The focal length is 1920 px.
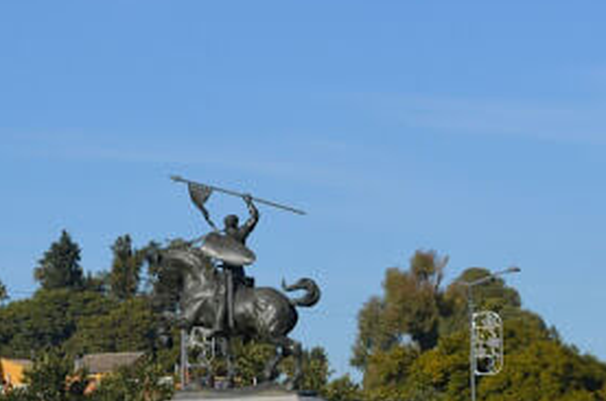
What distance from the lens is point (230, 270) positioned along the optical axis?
1432 inches

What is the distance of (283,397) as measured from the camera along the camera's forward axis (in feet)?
113

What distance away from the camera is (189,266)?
36.6m

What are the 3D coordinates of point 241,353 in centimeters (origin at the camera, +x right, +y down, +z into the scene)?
(-251, 627, 7900)

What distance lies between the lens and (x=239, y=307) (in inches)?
1415

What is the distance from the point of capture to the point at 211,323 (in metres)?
36.2

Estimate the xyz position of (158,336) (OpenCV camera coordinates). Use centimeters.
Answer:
(-283, 266, 3772)

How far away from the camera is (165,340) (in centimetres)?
3798

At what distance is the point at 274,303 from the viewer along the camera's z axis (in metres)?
35.6

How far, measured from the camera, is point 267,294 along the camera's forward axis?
35.7 meters

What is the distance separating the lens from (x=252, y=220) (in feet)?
120
